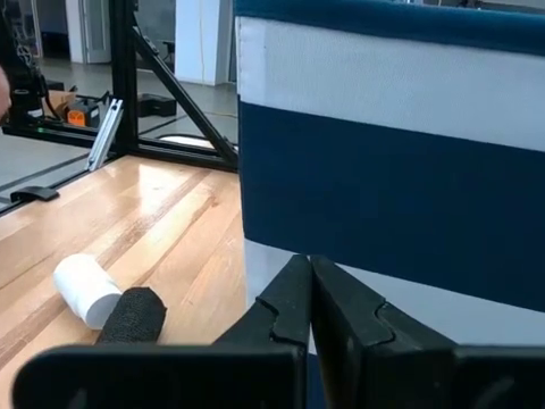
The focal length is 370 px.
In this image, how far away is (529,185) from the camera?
0.12 m

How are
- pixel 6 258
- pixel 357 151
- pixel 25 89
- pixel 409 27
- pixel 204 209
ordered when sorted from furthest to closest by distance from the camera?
pixel 25 89, pixel 204 209, pixel 6 258, pixel 357 151, pixel 409 27

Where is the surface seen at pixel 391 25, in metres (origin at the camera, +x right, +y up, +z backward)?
(0.036, 0.054, -0.113)

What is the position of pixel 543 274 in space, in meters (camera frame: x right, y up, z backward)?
(0.100, -0.026, -0.136)

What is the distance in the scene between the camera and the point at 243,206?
164mm

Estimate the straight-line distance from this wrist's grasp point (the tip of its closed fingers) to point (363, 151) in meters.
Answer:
0.05

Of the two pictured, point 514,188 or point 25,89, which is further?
point 25,89

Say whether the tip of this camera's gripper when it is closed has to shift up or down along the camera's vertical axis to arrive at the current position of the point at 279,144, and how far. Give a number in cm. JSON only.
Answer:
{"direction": "up", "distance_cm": 4.2}

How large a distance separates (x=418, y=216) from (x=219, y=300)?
273 millimetres

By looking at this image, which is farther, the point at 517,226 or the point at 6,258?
the point at 6,258

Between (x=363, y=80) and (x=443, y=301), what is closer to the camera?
(x=363, y=80)

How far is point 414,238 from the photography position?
0.14m

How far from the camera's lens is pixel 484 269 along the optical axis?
0.14 meters

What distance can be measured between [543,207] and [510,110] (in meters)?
0.04

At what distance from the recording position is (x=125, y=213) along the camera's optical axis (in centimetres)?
51.9

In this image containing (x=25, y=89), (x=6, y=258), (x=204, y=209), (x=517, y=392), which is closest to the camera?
(x=517, y=392)

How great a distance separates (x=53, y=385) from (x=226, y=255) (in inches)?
16.56

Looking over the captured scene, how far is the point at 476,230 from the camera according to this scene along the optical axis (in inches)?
5.32

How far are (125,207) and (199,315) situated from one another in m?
0.26

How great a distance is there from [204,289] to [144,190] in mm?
275

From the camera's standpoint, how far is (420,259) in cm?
14.8

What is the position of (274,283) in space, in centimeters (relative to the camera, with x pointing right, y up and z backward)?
(0.0, -1.8, -8.4)

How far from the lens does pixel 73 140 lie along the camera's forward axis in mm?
760

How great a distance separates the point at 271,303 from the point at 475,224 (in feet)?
0.32

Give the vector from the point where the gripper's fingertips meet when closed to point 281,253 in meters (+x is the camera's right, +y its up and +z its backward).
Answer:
(-0.006, -0.003, -0.059)

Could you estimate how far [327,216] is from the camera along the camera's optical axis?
0.15m

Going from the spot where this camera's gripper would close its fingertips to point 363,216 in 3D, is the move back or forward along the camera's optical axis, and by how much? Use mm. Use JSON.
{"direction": "forward", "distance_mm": 37}
